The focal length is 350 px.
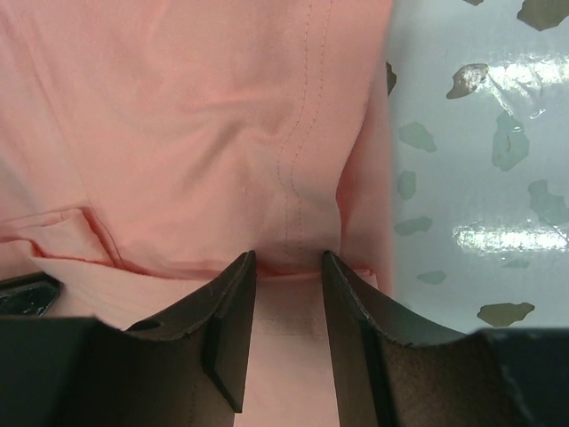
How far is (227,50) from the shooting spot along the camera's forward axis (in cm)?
13.1

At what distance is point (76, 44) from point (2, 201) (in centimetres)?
10.7

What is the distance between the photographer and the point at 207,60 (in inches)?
5.30

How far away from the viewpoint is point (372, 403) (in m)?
0.07

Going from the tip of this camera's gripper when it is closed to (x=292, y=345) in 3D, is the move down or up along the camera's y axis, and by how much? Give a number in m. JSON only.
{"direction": "down", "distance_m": 0.040}

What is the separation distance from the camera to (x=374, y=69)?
0.389 ft

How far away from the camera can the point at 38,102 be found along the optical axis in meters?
0.17

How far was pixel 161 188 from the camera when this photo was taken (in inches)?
6.23

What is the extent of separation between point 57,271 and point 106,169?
0.07 meters

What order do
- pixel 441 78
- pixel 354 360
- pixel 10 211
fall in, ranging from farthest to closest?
pixel 10 211 > pixel 441 78 > pixel 354 360

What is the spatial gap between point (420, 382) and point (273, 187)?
0.336 ft

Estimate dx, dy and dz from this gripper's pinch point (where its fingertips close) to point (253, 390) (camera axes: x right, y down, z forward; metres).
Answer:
(-0.018, 0.068, 0.025)

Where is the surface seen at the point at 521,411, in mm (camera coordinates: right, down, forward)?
(19, 16, 29)

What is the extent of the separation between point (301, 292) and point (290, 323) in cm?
1.7

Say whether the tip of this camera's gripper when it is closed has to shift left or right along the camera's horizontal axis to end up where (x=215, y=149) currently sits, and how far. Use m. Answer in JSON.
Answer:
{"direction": "left", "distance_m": 0.030}

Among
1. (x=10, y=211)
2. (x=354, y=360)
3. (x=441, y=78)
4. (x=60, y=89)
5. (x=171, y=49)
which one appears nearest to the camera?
(x=354, y=360)

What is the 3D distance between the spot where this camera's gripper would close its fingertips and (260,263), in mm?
13

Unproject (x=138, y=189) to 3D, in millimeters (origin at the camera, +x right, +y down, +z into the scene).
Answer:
(-72, -14, 163)

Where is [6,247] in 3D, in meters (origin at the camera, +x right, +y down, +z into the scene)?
(-0.164, 0.017, 0.199)

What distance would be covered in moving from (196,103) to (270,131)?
0.109ft

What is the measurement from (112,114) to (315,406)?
0.541 ft

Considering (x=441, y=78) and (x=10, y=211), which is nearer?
(x=441, y=78)

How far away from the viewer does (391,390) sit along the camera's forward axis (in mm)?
57

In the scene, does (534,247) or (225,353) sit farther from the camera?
(534,247)

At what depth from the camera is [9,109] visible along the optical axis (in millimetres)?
173

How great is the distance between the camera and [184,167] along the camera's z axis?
0.15 meters
